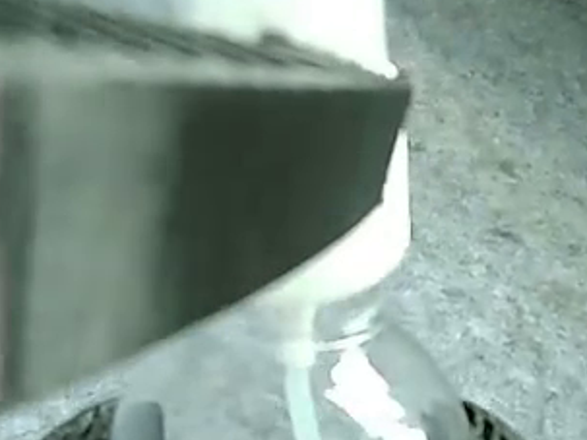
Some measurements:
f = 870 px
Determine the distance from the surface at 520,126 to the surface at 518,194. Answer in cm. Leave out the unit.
3.0
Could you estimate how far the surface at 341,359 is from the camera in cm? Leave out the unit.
9.9
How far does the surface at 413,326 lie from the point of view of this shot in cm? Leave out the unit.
24.1
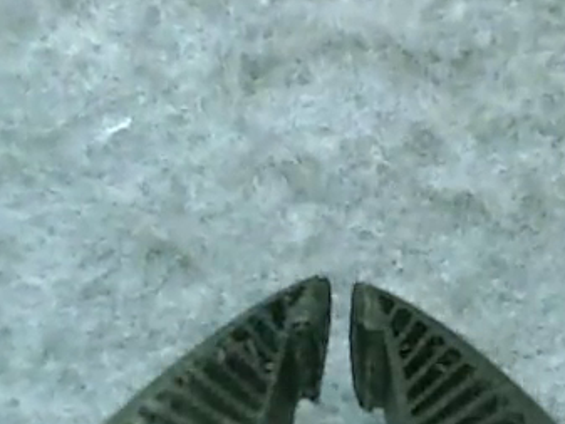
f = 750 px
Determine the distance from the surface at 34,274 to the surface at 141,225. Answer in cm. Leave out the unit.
2.2
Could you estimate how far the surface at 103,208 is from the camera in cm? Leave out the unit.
15.1
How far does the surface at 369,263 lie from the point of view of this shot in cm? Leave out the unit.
13.9
